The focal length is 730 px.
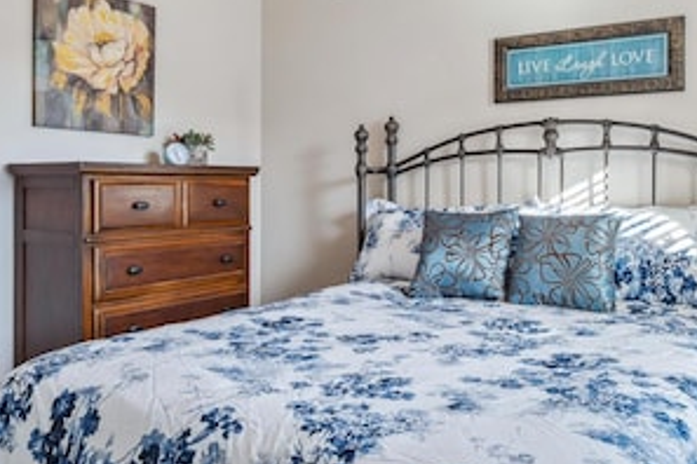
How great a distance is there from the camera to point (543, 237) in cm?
270

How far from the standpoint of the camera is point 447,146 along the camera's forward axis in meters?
3.63

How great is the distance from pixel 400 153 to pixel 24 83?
1.82m

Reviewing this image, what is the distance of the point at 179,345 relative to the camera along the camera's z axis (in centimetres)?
193

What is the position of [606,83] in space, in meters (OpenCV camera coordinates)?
(1.13, -0.66, 3.18)

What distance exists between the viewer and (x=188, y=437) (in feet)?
4.73

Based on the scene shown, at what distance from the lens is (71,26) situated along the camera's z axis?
10.6ft

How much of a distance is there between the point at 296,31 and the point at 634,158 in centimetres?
204

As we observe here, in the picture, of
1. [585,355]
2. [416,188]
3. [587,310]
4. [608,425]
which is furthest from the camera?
[416,188]

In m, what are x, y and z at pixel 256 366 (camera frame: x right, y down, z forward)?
(-0.22, 0.32, 1.75)

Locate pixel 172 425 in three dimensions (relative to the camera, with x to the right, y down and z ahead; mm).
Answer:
(-354, 383, 1477)

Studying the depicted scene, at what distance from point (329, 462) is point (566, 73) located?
98.9 inches

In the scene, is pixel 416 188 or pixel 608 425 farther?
pixel 416 188

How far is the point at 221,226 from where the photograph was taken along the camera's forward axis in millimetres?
3520

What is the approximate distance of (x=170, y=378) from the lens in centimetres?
162

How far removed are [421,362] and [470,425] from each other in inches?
19.6

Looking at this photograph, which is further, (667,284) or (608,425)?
(667,284)

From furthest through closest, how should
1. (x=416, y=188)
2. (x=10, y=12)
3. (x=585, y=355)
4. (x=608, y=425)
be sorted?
(x=416, y=188) → (x=10, y=12) → (x=585, y=355) → (x=608, y=425)

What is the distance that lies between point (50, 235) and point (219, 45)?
165cm

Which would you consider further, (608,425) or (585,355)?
(585,355)

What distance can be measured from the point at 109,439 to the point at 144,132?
2372 millimetres

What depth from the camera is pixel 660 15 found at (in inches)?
120

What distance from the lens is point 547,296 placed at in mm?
2599
